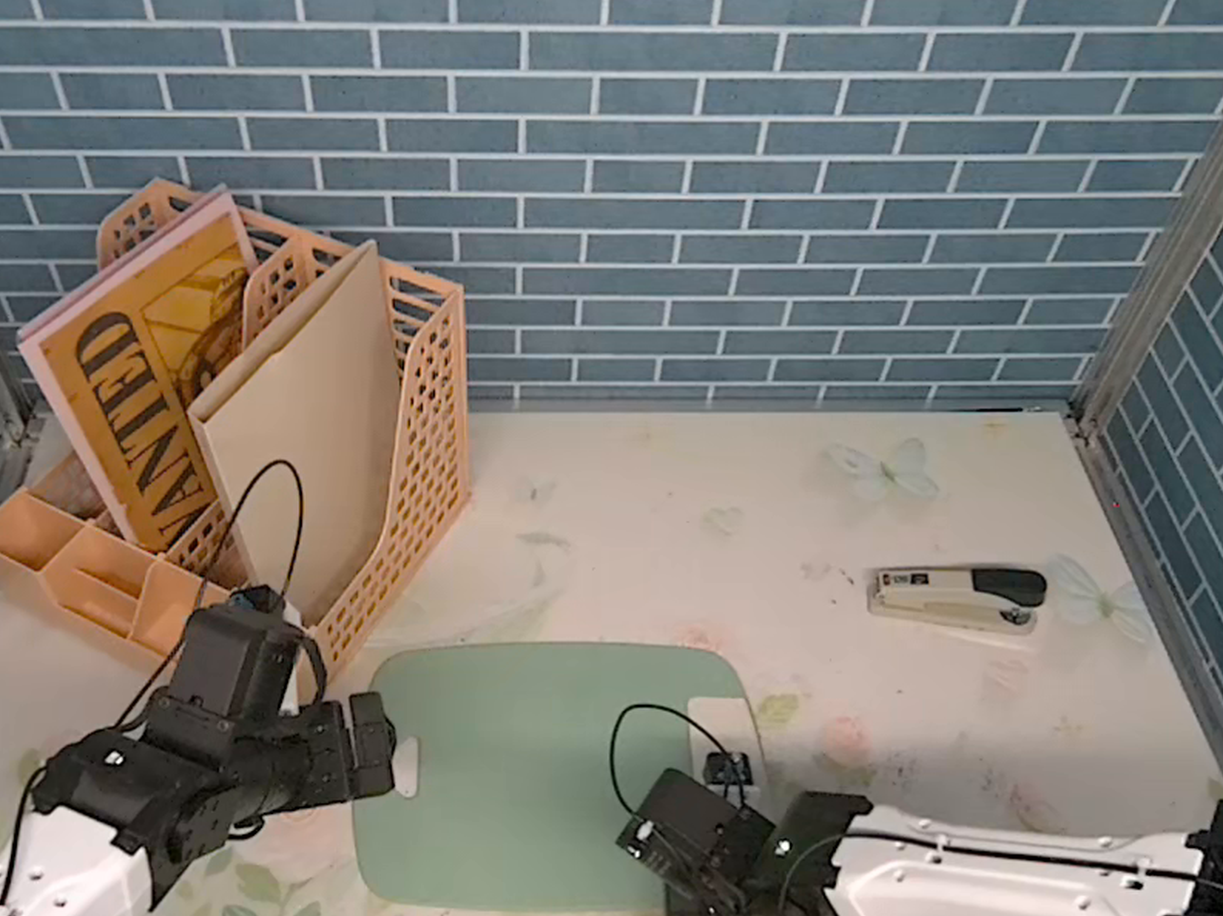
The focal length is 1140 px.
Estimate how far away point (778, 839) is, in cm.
64.8
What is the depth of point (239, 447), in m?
0.814
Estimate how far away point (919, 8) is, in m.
0.931
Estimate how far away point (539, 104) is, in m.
0.991
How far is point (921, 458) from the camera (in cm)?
120.6
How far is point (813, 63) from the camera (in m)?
0.970
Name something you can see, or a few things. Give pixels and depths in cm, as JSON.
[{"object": "yellow wanted poster book", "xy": [122, 355], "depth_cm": 92.4}, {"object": "peach plastic file organizer", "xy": [158, 205], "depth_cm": 104.8}]
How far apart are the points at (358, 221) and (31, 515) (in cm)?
41.1
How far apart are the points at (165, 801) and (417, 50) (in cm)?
66.9
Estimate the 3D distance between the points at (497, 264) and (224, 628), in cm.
60.7
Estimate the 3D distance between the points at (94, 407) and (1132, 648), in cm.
95.0
